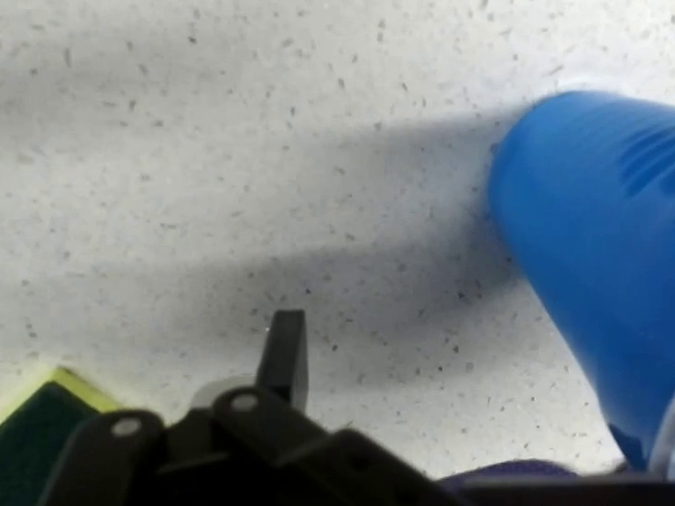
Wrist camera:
Length of the straight line joining point (106, 258) and point (47, 474)?
Options: 0.141m | 0.276m | 0.072m
Answer: 0.072m
camera to point (336, 147) distance pls
Options: 0.199m | 0.101m
Answer: 0.199m
What is the true 3D distance from point (560, 21) to point (68, 463)?
Options: 0.171m | 0.366m
Answer: 0.171m
What depth does the camera see point (363, 401) at?
Options: 0.100m | 0.246m | 0.384m | 0.157m
Answer: 0.246m
